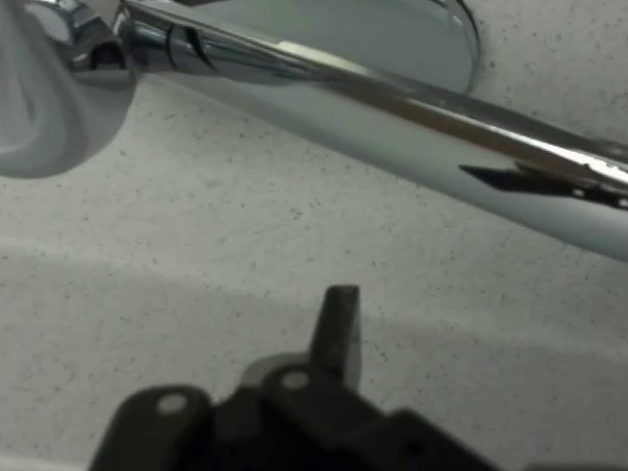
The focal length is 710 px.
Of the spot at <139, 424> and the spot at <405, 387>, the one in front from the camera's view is the spot at <139, 424>.
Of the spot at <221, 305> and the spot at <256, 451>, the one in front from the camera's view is the spot at <256, 451>.
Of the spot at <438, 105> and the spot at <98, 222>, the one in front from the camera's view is the spot at <438, 105>.
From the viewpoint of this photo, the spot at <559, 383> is 34.5 cm away.
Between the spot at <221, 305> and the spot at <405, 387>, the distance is 9.3 cm.
